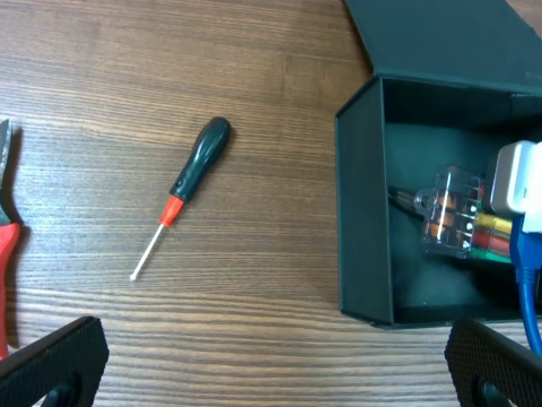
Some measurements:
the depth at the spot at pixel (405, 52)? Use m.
0.282 meters.

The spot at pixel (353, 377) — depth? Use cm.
Its depth is about 30.8 centimeters.

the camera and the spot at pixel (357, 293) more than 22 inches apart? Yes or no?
No

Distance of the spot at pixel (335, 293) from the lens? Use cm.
Maybe 31.6 centimeters.

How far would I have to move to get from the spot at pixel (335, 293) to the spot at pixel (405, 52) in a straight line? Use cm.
roughly 20.4 centimeters

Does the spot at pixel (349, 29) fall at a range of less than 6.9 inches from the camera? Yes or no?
No

